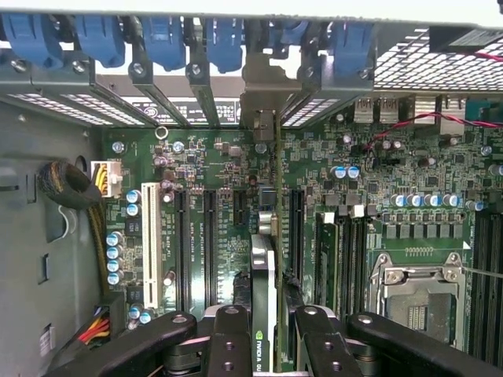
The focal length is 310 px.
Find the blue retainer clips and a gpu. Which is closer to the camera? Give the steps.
Blue retainer clips: pixel (161, 35), depth ≈ 9.4 cm
Gpu: pixel (263, 290), depth ≈ 14.2 cm
Comparison: 9.4 < 14.2
Closer to the camera: blue retainer clips
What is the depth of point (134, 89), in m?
0.128
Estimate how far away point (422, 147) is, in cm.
22.9
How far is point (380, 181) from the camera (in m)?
0.228
